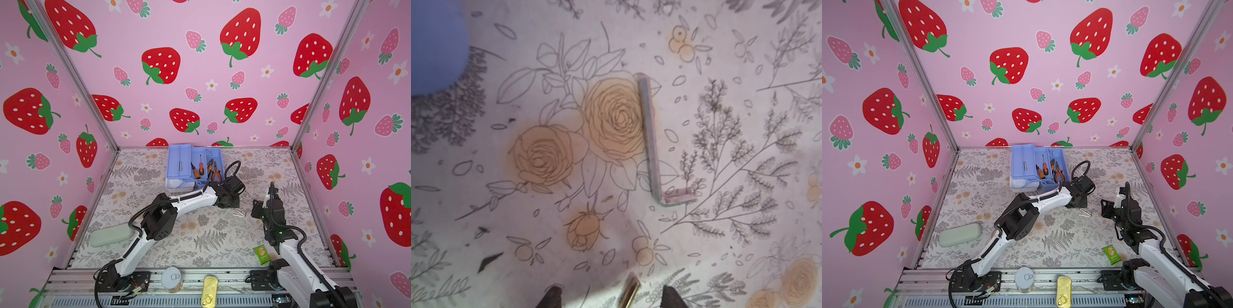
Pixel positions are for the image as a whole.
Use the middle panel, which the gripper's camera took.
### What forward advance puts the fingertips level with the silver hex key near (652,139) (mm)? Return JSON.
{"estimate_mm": 42}

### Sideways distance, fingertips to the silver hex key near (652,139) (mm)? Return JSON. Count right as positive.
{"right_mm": 21}

